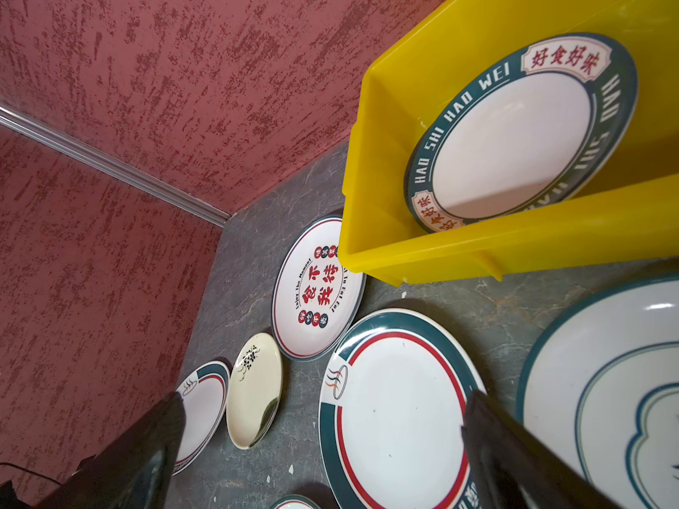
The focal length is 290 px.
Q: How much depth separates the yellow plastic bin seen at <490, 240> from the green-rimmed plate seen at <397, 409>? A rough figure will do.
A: 10 centimetres.
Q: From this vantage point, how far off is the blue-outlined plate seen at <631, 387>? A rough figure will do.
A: About 18 centimetres from the camera.
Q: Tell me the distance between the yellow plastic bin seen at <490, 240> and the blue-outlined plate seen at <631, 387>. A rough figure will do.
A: I get 11 centimetres.
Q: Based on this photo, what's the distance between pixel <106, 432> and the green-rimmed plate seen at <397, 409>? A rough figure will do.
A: Best guess: 74 centimetres.
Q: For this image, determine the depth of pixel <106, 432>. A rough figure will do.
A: Around 63 centimetres.
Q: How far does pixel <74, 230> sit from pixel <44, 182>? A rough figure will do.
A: roughly 12 centimetres
